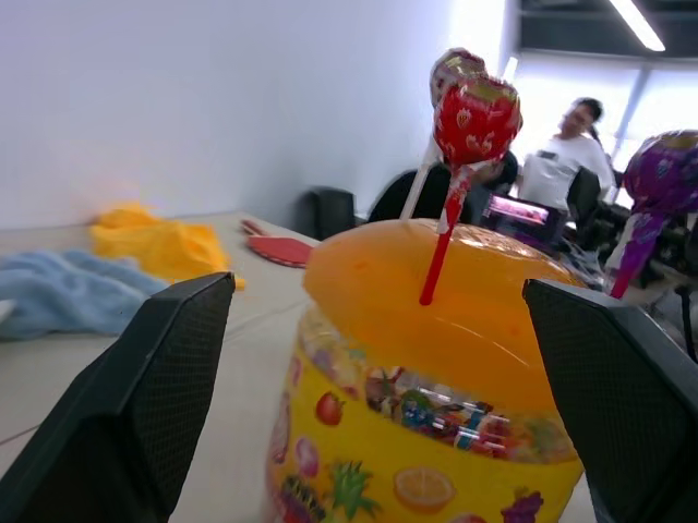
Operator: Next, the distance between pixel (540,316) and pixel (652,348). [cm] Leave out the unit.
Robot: 3
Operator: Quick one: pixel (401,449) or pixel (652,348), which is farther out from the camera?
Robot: pixel (401,449)
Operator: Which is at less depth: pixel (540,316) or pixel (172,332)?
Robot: pixel (172,332)
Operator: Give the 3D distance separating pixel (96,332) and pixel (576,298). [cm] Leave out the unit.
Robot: 44
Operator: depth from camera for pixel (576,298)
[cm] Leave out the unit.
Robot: 8
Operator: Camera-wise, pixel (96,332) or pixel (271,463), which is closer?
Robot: pixel (271,463)
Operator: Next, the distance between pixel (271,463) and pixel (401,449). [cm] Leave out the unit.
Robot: 8
